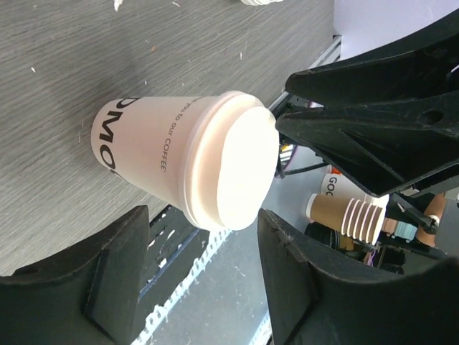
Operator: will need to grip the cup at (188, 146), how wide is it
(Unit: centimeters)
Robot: approximately 7.4 cm
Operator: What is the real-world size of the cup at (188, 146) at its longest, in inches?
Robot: approximately 5.0 in
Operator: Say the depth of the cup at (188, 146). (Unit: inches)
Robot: approximately 6.6 in
